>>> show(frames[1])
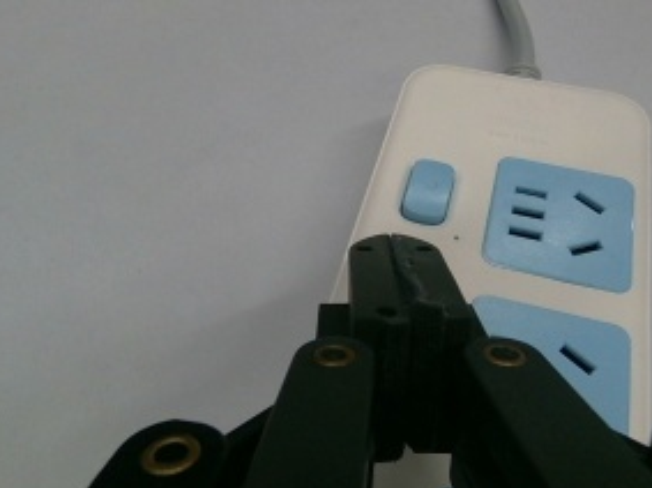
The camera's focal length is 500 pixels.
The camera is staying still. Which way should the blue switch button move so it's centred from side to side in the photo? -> left
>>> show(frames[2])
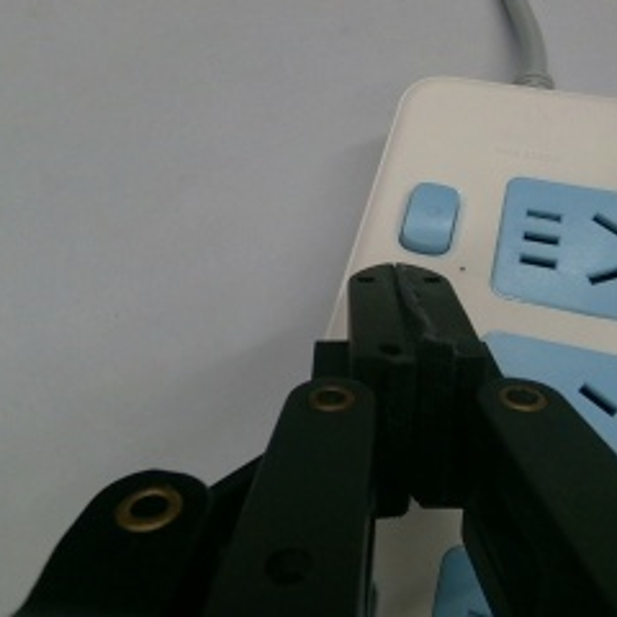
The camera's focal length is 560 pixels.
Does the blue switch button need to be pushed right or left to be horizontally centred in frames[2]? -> left
